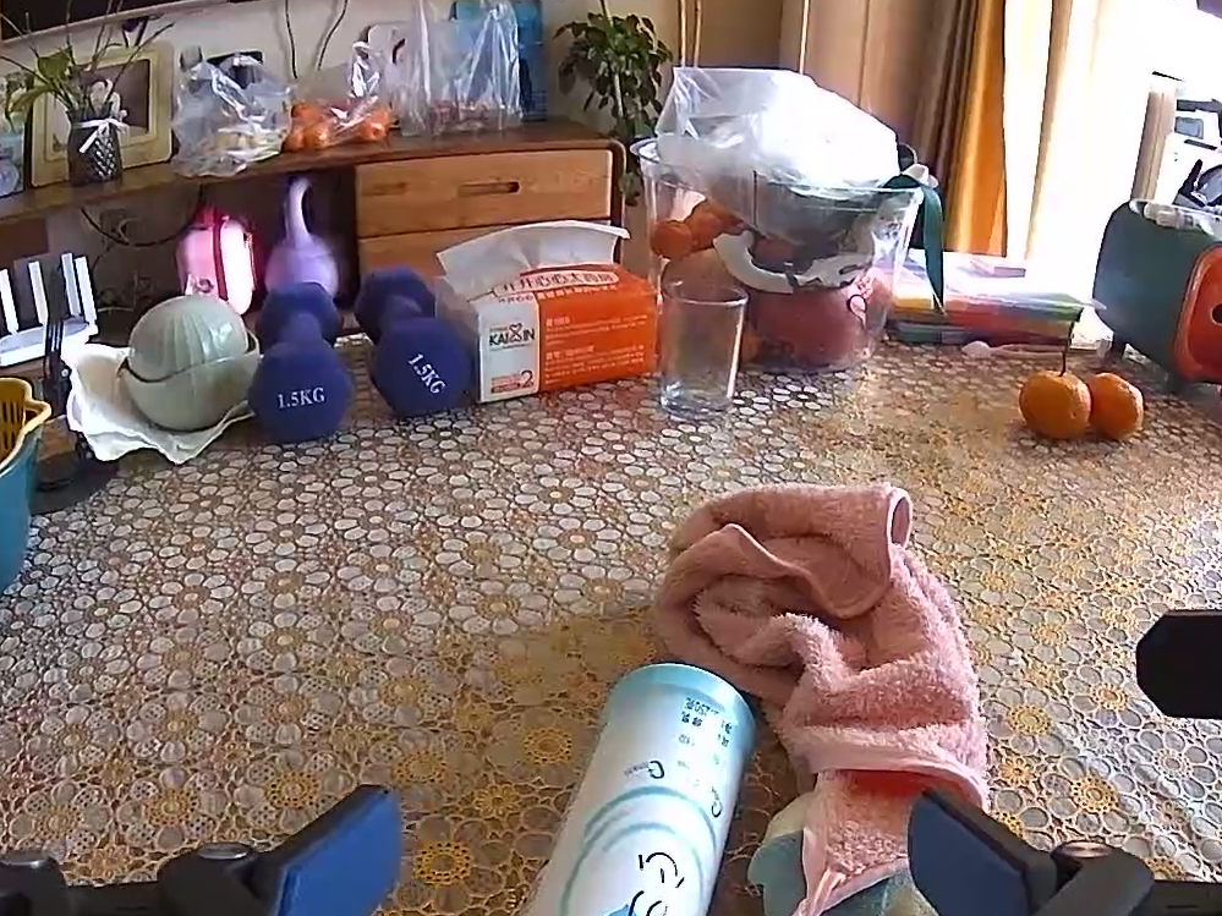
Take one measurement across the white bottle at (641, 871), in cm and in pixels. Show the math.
Real span: about 4.7 cm
Edges: (553, 847), (713, 891)
Apparent span = sqrt((713 - 553)^2 + (891 - 847)^2) = 166 px
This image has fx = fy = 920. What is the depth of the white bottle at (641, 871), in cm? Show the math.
Depth = focal length * real span / apparent span = 920 * 4.7 / 166 = 26.0 cm
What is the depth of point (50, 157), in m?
1.46
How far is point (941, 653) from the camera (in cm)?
29.7
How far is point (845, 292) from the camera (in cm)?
63.9
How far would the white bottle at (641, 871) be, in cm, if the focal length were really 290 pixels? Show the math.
Depth = focal length * real span / apparent span = 290 * 4.7 / 166 = 8.2 cm
